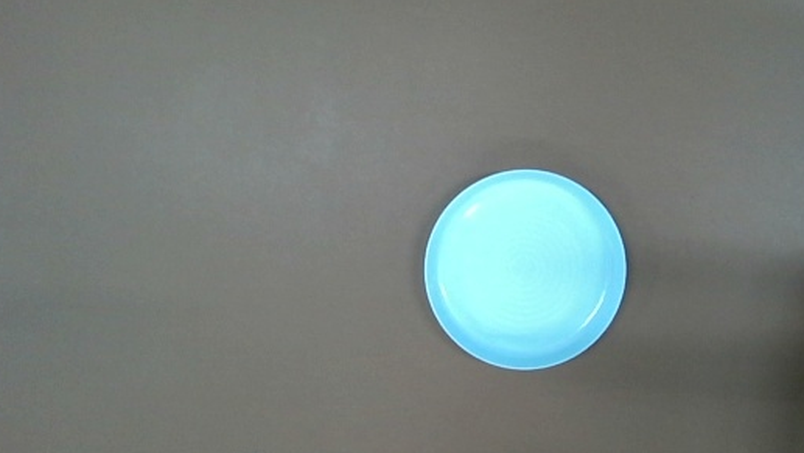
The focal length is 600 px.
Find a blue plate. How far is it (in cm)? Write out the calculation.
Pixel: (526, 271)
Edges: (423, 270), (627, 270)
Span in the image = 627 - 423 = 204 px
True span ≈ 18.9 cm
Depth = focal length · true span / span in the image = 600 · 18.9 / 204 = 55.6 cm
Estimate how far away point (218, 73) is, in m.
0.570
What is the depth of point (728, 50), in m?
0.551
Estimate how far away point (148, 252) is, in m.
0.590
